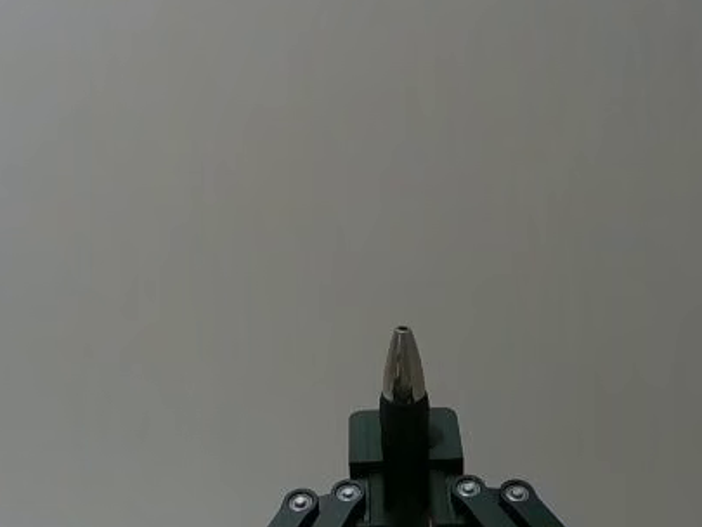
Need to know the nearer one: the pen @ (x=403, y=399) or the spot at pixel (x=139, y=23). The pen @ (x=403, y=399).
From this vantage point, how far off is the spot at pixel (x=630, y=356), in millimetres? Around 261 mm.
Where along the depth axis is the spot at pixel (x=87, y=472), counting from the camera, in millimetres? Around 417 mm.
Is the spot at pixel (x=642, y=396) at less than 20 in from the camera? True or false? True.
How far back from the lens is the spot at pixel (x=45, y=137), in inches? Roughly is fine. Around 14 in.
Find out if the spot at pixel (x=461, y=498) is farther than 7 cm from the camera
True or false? True.
